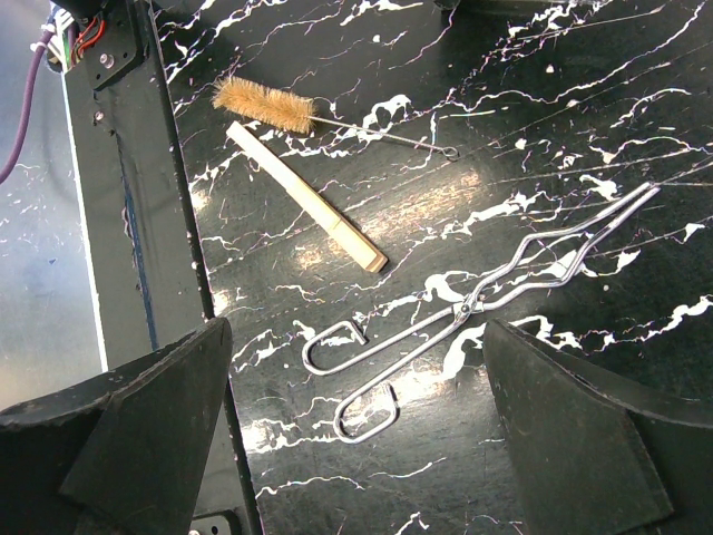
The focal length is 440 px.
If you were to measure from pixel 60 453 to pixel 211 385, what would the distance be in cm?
6.4

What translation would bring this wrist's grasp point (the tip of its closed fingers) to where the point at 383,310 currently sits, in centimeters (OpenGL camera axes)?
(1.7, -0.6, -14.3)

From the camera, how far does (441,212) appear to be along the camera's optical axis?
0.28 m

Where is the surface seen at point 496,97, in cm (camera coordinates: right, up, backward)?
(8.6, 11.2, -27.7)

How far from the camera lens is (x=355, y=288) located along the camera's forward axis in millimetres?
302

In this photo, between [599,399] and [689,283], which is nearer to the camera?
[599,399]

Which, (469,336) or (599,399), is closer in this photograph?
(599,399)

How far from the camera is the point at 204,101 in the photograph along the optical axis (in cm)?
38.3

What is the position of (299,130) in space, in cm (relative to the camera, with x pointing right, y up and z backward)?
(-4.6, 10.5, -32.5)

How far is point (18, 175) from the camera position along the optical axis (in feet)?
1.60

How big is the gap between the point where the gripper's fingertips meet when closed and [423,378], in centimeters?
14.2

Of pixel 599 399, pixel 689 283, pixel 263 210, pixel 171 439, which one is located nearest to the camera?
pixel 599 399

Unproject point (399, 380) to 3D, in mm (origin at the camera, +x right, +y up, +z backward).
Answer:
(25, -70, -283)

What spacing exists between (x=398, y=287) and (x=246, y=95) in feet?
0.62

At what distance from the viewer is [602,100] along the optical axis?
9.90 inches

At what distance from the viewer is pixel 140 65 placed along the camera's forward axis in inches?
16.63

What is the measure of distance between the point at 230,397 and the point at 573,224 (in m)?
0.27

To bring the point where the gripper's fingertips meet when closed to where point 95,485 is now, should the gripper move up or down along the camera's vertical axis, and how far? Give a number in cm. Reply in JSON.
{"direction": "down", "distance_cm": 1.7}

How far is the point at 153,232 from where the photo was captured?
1.273ft

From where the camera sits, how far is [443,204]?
0.28 metres

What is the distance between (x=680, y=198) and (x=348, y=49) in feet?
0.79

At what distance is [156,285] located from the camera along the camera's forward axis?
0.38 metres

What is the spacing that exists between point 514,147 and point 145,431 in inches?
9.94

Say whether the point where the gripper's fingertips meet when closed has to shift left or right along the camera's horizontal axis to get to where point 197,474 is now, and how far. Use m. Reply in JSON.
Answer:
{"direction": "left", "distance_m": 0.043}

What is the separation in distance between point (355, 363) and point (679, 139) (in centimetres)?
22.9

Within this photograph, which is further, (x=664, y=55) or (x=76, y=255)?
(x=76, y=255)

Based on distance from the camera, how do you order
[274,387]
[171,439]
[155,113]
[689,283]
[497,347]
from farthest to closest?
1. [155,113]
2. [274,387]
3. [689,283]
4. [497,347]
5. [171,439]
